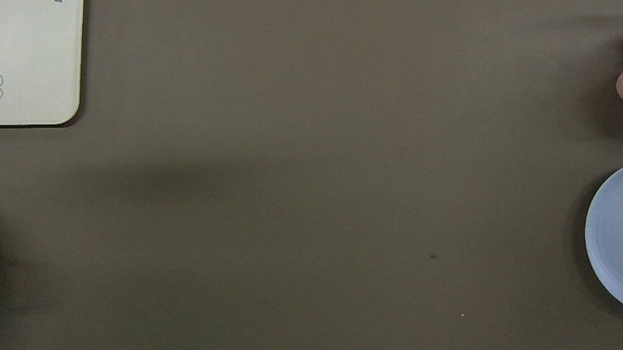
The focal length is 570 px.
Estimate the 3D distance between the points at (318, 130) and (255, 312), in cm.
27.8
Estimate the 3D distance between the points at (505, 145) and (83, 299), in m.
0.657
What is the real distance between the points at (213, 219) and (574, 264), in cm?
53.6
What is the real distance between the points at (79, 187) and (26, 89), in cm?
16.9
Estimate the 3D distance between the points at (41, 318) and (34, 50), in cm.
39.5
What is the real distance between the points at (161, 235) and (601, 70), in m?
0.710
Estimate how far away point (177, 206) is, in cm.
84.5
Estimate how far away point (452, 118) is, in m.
0.858
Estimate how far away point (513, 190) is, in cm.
84.9
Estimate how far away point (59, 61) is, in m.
0.858
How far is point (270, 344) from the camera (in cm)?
81.8
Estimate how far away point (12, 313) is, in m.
0.815
